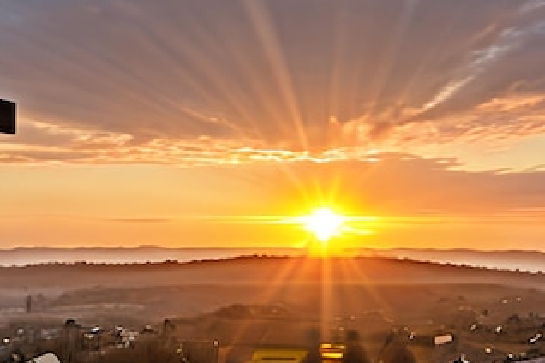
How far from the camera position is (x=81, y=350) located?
76290mm

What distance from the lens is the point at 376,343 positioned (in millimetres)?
76904

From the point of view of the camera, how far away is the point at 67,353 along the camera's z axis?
239 feet

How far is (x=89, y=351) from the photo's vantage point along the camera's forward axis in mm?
74562

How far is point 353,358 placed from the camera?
67.2 m

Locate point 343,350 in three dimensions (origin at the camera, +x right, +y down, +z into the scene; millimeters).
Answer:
(6729, 16020, 71750)

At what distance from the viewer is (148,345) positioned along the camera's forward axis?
238ft

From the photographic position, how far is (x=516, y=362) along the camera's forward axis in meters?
64.8

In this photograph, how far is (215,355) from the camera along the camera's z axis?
78.8 metres

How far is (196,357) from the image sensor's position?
77255 millimetres
